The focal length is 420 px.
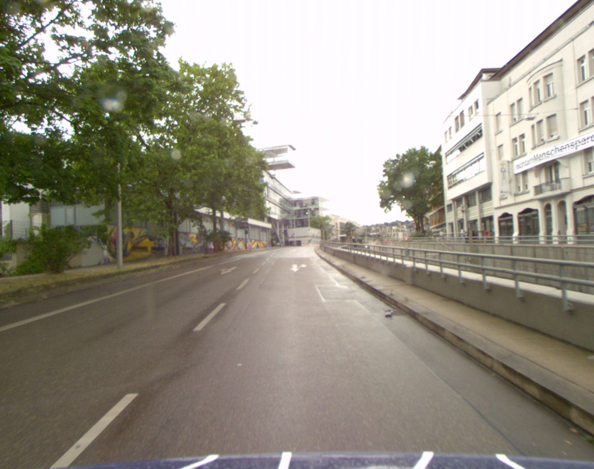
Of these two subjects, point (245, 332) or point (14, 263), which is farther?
point (14, 263)

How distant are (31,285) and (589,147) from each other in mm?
35702

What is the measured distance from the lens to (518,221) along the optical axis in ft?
136

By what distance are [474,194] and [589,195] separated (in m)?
24.3

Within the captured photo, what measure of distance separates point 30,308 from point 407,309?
1013 cm

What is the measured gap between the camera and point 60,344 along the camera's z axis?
7116mm

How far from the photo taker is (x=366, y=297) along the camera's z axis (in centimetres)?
1132

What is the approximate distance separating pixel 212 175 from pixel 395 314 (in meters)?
18.8

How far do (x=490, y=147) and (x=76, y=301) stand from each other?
45036mm

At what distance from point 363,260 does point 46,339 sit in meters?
13.5

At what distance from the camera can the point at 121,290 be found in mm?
14799

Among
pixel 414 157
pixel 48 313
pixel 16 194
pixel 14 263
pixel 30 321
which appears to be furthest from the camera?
pixel 414 157

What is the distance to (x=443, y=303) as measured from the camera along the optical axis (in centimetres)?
892

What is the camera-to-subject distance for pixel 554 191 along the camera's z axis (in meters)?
36.0

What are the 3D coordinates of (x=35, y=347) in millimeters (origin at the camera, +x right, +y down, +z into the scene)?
(-4487, 1933, 7019)

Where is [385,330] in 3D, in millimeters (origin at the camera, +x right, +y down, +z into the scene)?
(1556, 1696, 7389)

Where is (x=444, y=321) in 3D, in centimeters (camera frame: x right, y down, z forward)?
(255, 150, 727)

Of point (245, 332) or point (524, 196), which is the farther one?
point (524, 196)

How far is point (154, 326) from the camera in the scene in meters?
8.36

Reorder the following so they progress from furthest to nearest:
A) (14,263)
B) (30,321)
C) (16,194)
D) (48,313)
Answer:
(14,263), (16,194), (48,313), (30,321)

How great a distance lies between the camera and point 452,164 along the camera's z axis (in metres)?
59.0

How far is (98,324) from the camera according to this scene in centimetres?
889

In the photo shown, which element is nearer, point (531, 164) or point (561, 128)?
point (561, 128)
